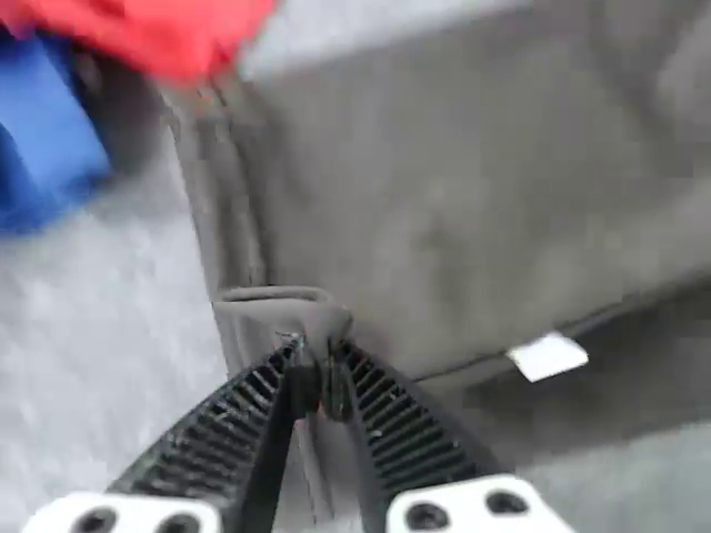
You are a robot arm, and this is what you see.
From the camera, how far is the spot at pixel 664,29? Answer in m. 0.191
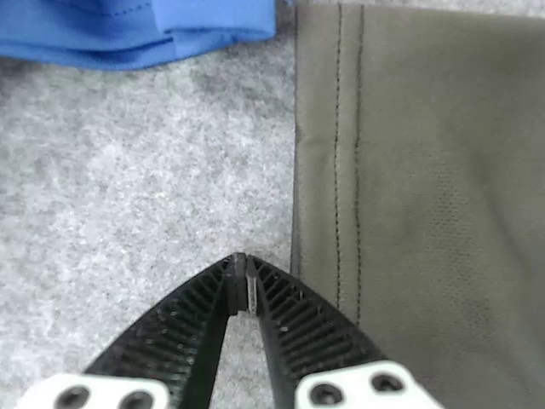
From the camera, how far is the spot at pixel 105,334? Answer in m. 0.128
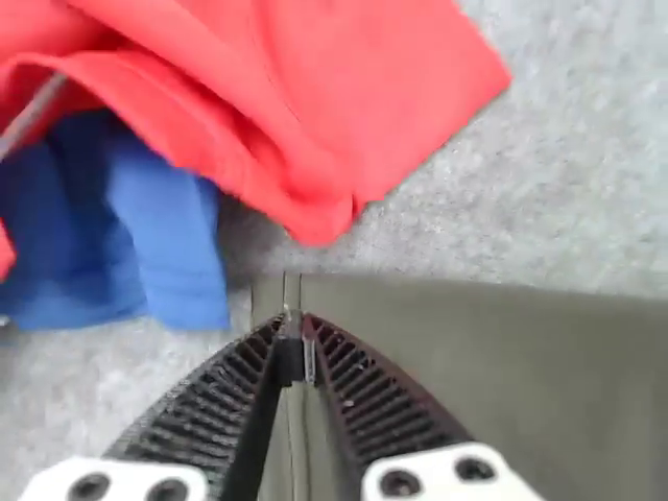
From the camera, how far is the spot at pixel 432,197? Answer in m. 0.191
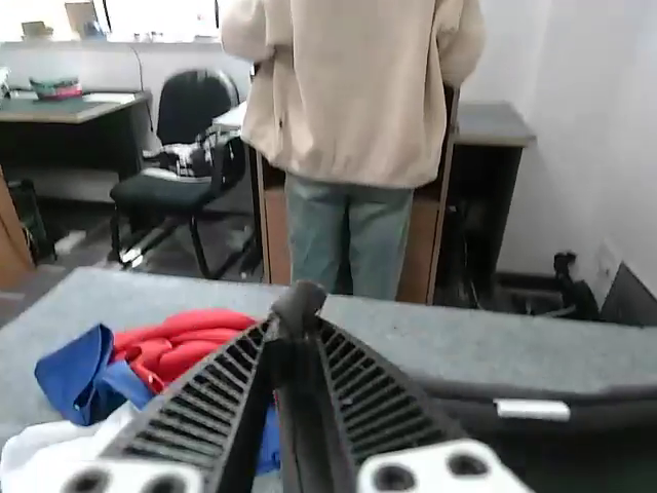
From the camera, how far is the spot at pixel 441,471? Answer in m. 0.071
